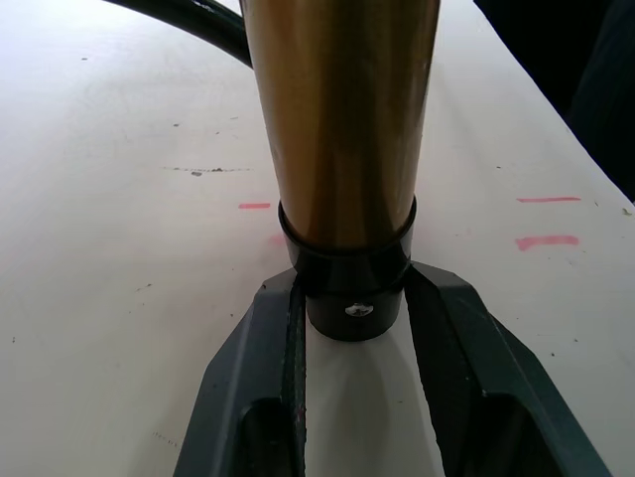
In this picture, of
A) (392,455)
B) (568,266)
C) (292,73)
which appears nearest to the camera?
(292,73)

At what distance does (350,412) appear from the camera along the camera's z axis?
92 millimetres

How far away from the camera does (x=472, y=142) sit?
163mm

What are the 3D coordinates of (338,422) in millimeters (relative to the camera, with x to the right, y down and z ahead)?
(4, 43, 91)

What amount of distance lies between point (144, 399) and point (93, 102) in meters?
0.150

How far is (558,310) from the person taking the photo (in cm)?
10.9

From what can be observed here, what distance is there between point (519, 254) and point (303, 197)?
8.3 cm

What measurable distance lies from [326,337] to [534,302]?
0.059 metres

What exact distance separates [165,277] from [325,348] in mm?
51

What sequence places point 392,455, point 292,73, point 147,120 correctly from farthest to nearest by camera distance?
point 147,120 → point 392,455 → point 292,73

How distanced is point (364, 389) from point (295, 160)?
5.9 centimetres

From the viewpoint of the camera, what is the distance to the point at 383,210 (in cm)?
7.3

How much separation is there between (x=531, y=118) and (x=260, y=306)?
0.516 ft

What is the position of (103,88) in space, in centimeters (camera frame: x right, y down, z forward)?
(-10.6, -7.1, 19.0)

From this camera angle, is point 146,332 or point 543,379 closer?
point 543,379

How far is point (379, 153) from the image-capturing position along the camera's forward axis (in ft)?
0.212

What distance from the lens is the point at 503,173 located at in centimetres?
15.0

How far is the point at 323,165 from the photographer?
6.6 cm

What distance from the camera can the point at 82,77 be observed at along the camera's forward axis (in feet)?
0.653

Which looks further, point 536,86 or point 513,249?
point 536,86

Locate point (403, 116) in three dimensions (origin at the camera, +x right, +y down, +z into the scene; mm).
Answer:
(13, -19, 62)

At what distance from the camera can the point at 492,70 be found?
20.3cm

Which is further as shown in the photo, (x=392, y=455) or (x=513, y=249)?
(x=513, y=249)
